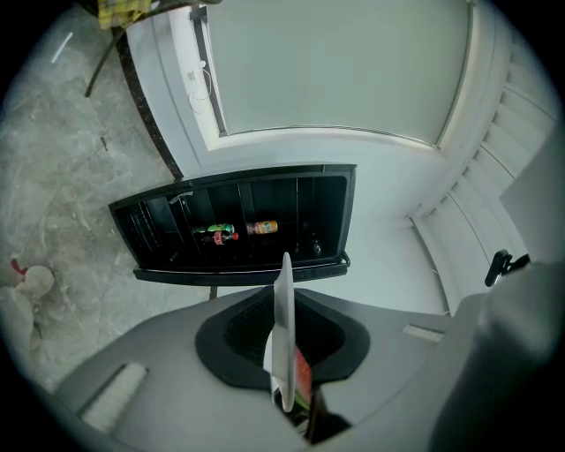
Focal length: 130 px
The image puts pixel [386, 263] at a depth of 125.2 centimetres.
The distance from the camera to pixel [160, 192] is 34.3 centimetres.
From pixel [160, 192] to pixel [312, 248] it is 60.2 centimetres.
